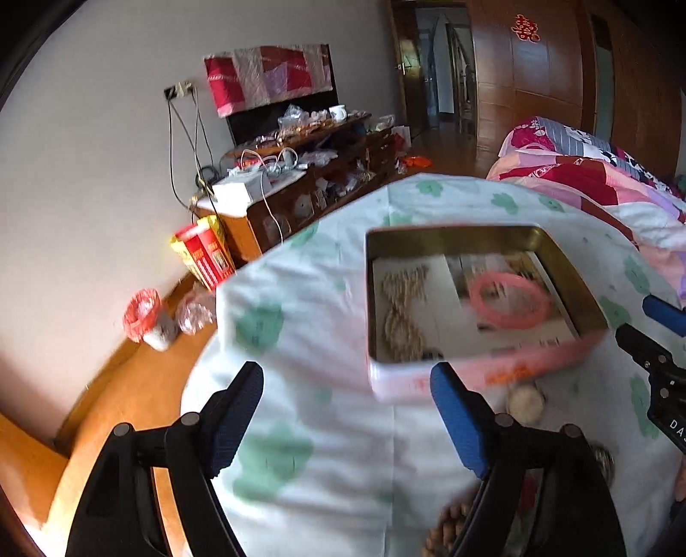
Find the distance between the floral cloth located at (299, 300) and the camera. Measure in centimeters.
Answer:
24.6 cm
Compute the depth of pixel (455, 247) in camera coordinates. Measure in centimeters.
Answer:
26.0 cm
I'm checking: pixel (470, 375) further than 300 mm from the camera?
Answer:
no
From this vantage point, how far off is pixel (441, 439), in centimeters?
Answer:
14.8 cm
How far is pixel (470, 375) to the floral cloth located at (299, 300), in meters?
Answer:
0.163 m
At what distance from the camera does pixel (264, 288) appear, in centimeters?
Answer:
26.2 cm
